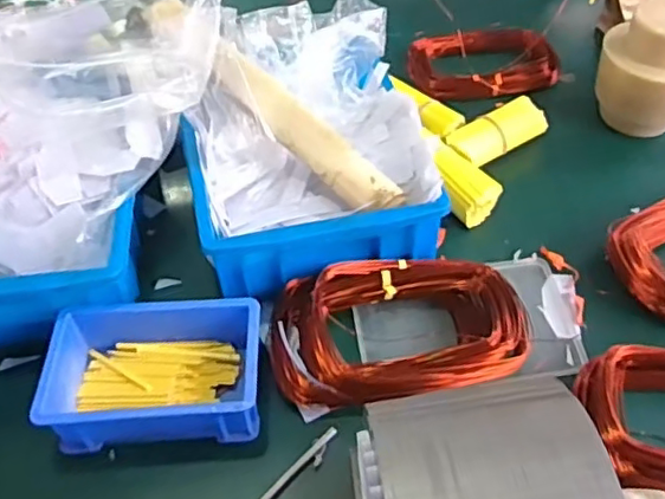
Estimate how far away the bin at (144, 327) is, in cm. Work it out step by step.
Edges: (36, 388), (259, 371)
Physical size ≈ 16.7 cm
Apparent size = sqrt((259 - 36)^2 + (388 - 371)^2) = 224 px
Focal length ≈ 690 px
Distance from the camera = focal length * physical size / apparent size = 690 * 16.7 / 224 = 51.4 cm
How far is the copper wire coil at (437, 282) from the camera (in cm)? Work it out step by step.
Edges: (268, 353), (524, 308)
Physical size ≈ 21.0 cm
Apparent size = sqrt((524 - 268)^2 + (353 - 308)^2) = 260 px
Distance from the camera = focal length * physical size / apparent size = 690 * 21.0 / 260 = 55.7 cm
